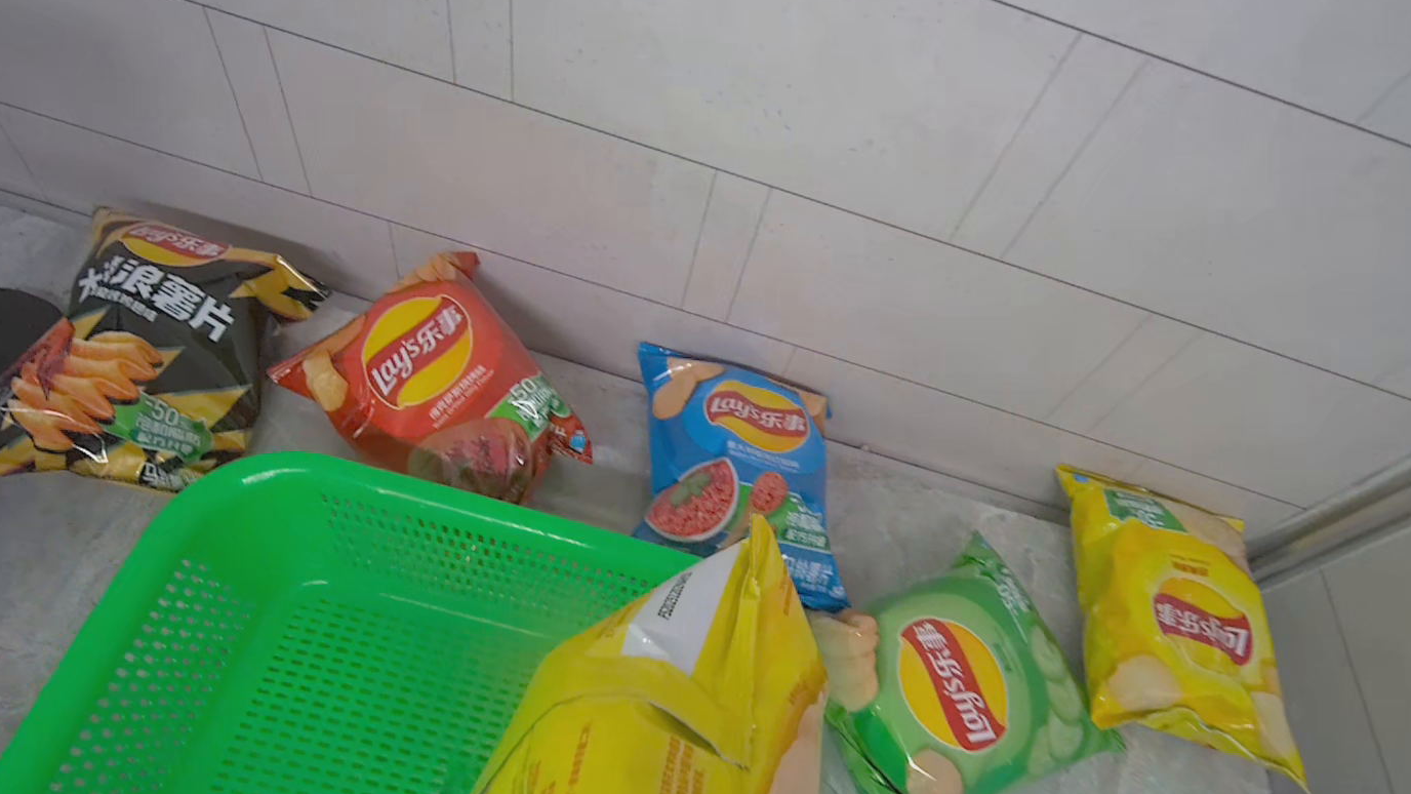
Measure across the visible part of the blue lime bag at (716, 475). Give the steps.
True span: about 12.3 cm
Edge pixels: (651, 474), (824, 478)
Span in pixels = sqrt((824 - 651)^2 + (478 - 474)^2) = 173 px
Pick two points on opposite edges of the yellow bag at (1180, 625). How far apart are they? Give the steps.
True span: about 13.8 cm
Edge pixels: (1085, 639), (1266, 614)
Span in pixels = sqrt((1266 - 1085)^2 + (639 - 614)^2) = 183 px
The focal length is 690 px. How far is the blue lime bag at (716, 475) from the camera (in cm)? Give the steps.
Depth = focal length * true span / span in pixels = 690 * 12.3 / 173 = 49.1 cm
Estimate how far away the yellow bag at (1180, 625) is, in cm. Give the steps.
Depth = focal length * true span / span in pixels = 690 * 13.8 / 183 = 52.0 cm
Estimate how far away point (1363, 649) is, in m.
0.53
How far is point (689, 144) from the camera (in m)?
0.43
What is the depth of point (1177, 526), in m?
0.55
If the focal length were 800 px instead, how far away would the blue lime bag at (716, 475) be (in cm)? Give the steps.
Depth = focal length * true span / span in pixels = 800 * 12.3 / 173 = 56.9 cm
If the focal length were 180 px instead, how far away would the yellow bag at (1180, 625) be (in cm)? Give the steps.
Depth = focal length * true span / span in pixels = 180 * 13.8 / 183 = 13.6 cm
